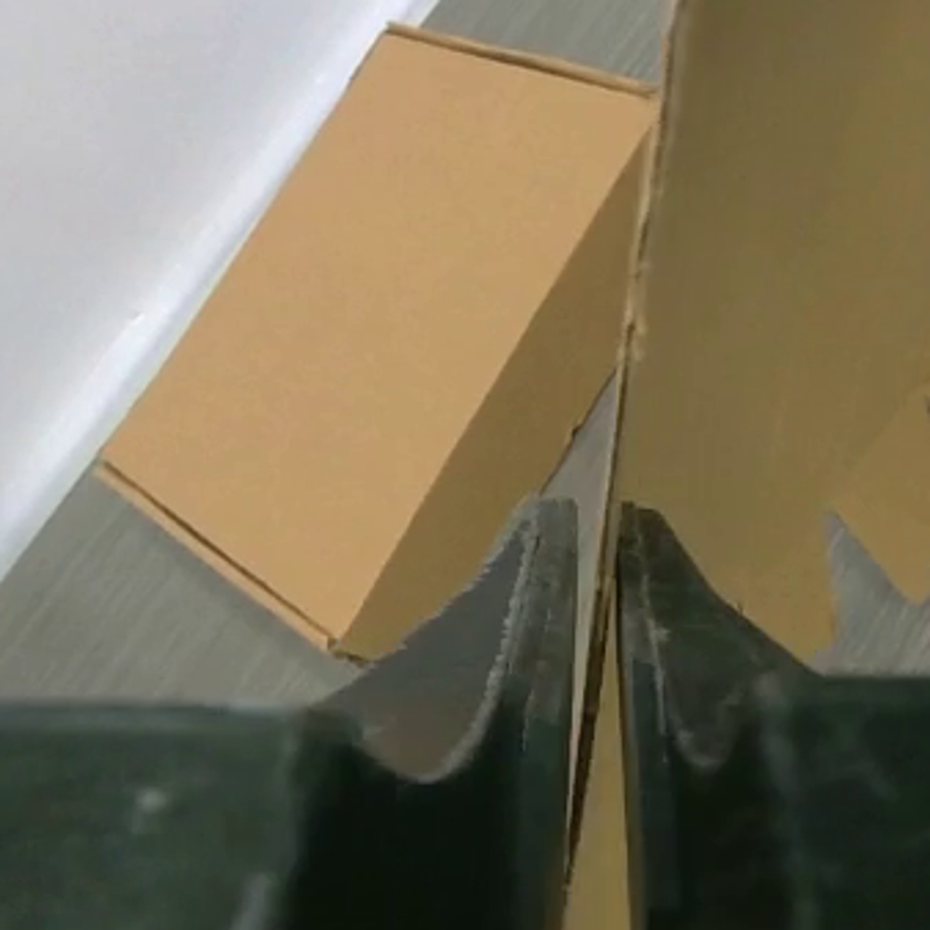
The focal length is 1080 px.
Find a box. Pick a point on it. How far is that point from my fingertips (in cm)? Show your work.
Where the fingertips would meet: at (594, 526), depth ≈ 14.9 cm
Box: at (400, 353), depth ≈ 44.9 cm
Forward = object depth − fingertip depth = 44.9 − 14.9 = 30.0 cm
Right of the fingertips ≈ -8.7 cm
Down from the fingertips ≈ -3.5 cm
Total distance = √(forward² + right² + down²) = √(30.0² + (-8.7)² + (-3.5)²) = 31.4 cm
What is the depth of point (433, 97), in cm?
50.5
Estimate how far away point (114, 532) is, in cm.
57.0
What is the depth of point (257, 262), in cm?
50.9
